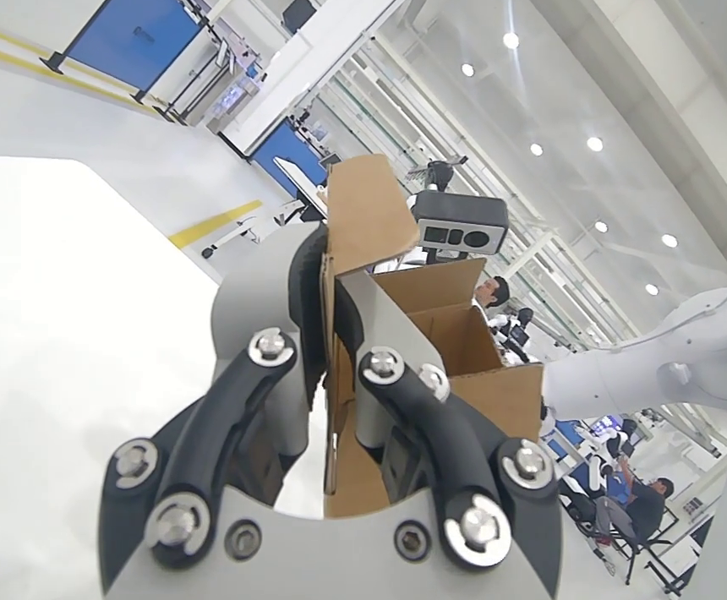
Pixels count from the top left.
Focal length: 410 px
range to point <87, 297> (meters): 0.41
distance camera to point <276, 80> (meters): 4.27
point <243, 507> depth from viewpoint (meters): 0.06
point <276, 80>–point <195, 178> distance (meters): 1.71
